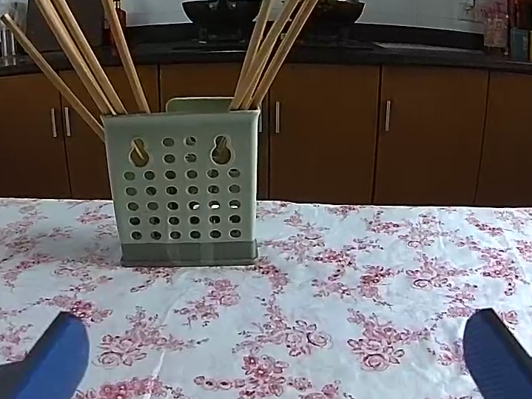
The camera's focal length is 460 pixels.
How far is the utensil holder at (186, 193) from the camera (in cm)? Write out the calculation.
Physical size ~ 12.7 cm
Edge pixels: (110, 181), (255, 181)
Size in pixels = 255 - 110 = 145 px
Depth = focal length * physical size / size in pixels = 460 * 12.7 / 145 = 40.3 cm
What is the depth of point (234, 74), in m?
1.493
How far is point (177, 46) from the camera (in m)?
1.642
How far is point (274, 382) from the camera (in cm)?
27.2
